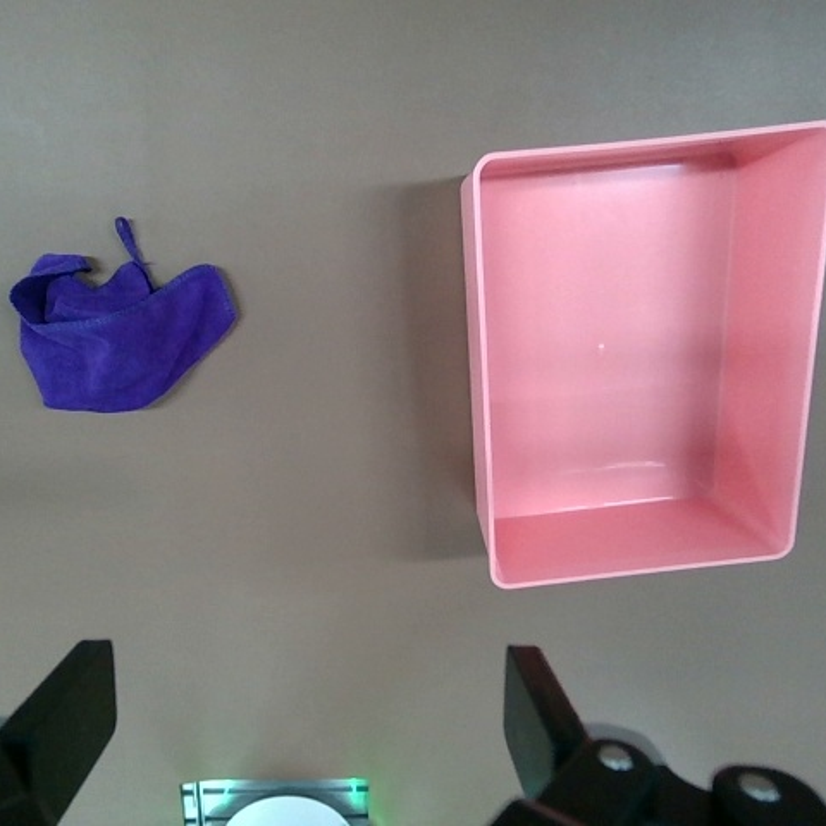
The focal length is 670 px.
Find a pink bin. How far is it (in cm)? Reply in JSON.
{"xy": [644, 274], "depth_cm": 54.4}
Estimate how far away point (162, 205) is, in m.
0.521
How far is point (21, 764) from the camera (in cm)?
11.2
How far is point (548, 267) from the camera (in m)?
0.540
